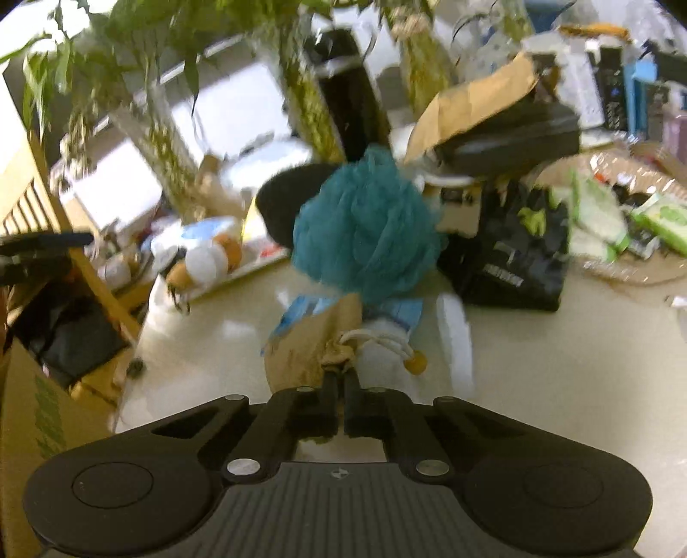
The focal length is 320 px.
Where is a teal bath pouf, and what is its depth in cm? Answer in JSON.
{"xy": [365, 228], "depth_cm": 21.8}
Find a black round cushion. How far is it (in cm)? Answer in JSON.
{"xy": [283, 205], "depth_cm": 35.1}
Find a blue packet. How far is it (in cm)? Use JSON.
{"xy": [403, 311], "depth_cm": 25.8}
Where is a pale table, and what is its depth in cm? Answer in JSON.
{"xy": [558, 365], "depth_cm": 18.5}
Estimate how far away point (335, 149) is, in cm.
46.6
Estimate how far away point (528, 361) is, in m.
0.197
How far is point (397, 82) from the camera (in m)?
0.633
